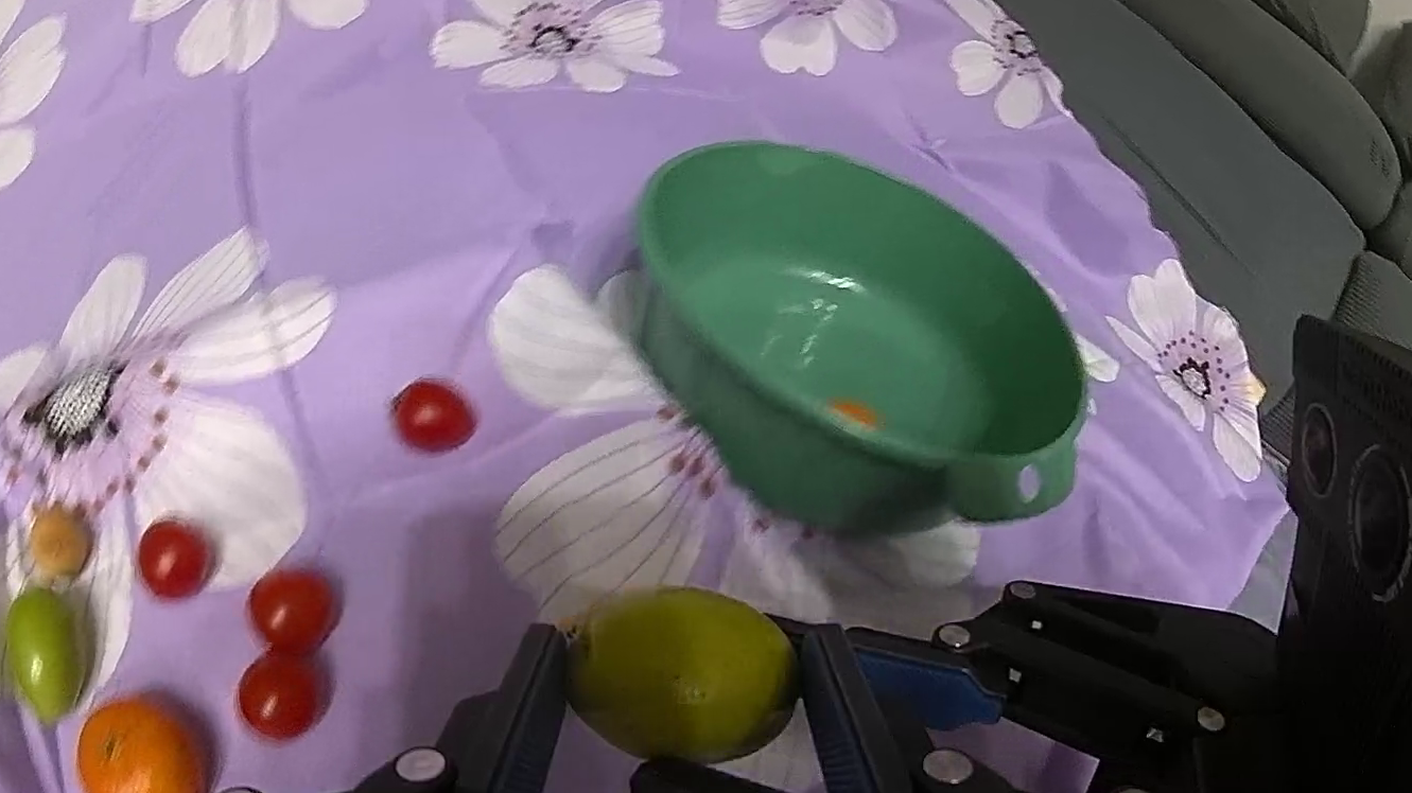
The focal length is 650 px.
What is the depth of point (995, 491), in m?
0.19
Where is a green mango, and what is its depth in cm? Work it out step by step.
Pixel: (681, 673)
Endpoints: (682, 587), (682, 760)
Apparent span = 760 - 587 = 173 px
Physical span ~ 3.1 cm
Distance = focal length * physical span / apparent span = 650 * 3.1 / 173 = 11.6 cm
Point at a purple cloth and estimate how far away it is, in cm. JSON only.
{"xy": [373, 231], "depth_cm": 29.2}
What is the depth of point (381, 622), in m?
0.19
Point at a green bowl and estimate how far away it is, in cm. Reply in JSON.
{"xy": [859, 337], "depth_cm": 34.2}
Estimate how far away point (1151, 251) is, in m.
0.54
